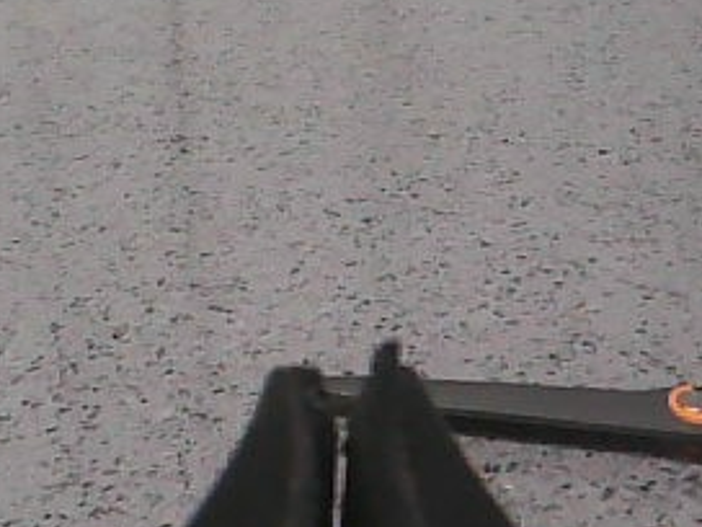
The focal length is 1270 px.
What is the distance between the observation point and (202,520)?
8.8 centimetres

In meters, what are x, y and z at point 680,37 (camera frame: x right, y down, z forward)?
(0.111, -0.076, 0.423)

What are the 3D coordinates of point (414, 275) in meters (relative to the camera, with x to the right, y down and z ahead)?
(0.015, 0.003, 0.306)

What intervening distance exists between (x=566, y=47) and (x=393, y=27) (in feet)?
0.213

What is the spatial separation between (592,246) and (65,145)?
0.164 meters

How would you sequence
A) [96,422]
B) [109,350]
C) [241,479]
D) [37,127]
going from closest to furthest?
[241,479]
[96,422]
[109,350]
[37,127]

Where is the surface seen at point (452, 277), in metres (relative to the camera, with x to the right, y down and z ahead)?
(0.024, 0.003, 0.304)

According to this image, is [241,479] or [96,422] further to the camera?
[96,422]

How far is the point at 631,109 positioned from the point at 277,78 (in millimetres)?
116

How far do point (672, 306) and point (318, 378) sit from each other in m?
0.191

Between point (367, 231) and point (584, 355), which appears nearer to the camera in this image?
point (584, 355)

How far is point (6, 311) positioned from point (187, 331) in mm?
46

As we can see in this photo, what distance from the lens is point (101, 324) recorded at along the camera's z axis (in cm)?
29.8

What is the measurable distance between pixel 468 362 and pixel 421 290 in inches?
1.20

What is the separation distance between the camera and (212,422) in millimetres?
263

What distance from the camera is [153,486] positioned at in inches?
9.76

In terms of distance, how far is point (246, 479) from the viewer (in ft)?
0.307

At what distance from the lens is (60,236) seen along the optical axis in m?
0.335

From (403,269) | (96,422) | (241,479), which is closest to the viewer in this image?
(241,479)

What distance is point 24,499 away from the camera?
247mm

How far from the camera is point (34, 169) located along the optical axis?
1.214 feet

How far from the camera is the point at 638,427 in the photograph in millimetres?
242

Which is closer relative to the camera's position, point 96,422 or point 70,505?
point 70,505
